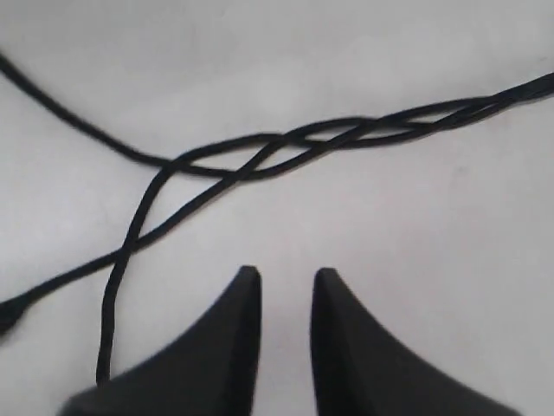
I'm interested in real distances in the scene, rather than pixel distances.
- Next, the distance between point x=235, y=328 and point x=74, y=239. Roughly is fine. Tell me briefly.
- Going straight from point x=235, y=328 to point x=74, y=239 covers 20 cm.
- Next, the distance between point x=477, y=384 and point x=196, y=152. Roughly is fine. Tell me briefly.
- Going straight from point x=477, y=384 to point x=196, y=152 covers 26 cm.
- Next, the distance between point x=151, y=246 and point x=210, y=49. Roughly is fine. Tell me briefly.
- Going straight from point x=151, y=246 to point x=210, y=49 covers 13 cm.
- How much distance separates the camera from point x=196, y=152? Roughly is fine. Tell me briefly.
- The distance from the camera to point x=196, y=152 is 27 cm.
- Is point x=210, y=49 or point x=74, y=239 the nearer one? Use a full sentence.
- In this photo, of point x=210, y=49 and point x=74, y=239, the one closer to the camera is point x=74, y=239.
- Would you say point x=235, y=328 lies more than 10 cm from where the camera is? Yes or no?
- no
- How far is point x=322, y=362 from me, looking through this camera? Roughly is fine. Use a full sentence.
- The distance from the camera to point x=322, y=362 comes out to 10 cm.
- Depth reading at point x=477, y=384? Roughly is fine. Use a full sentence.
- From the viewpoint of this photo, point x=477, y=384 is 31 cm away.
